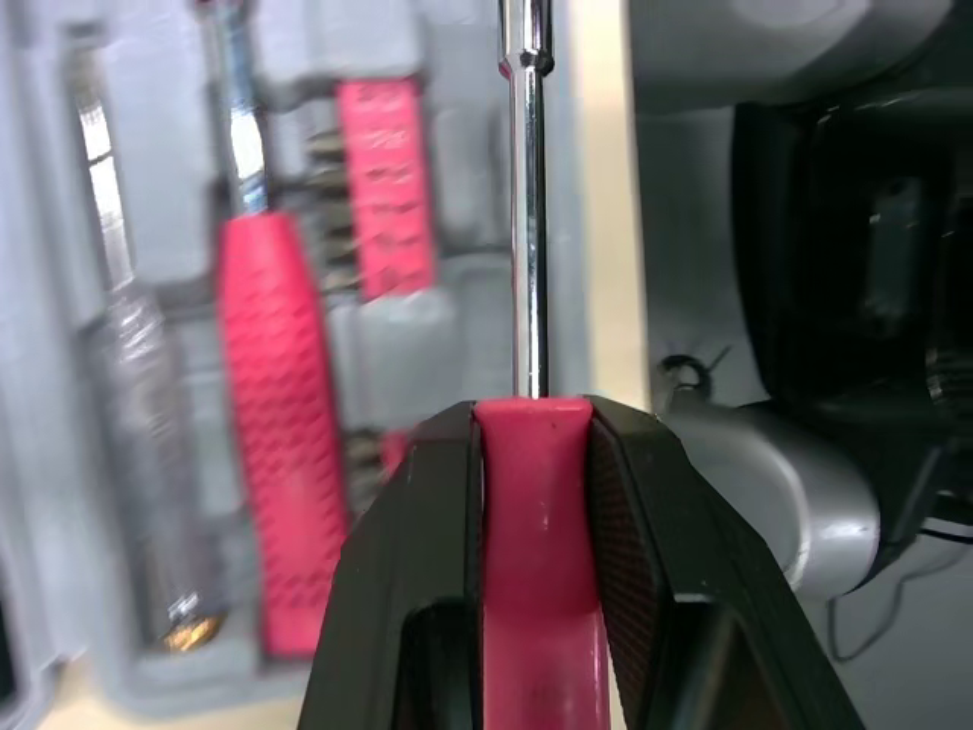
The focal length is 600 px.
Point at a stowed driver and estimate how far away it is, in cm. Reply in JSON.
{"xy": [282, 380], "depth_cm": 13.4}
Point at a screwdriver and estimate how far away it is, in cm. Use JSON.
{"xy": [532, 458], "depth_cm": 8.5}
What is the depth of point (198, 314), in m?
0.133
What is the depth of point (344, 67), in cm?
12.9
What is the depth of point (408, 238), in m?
0.135
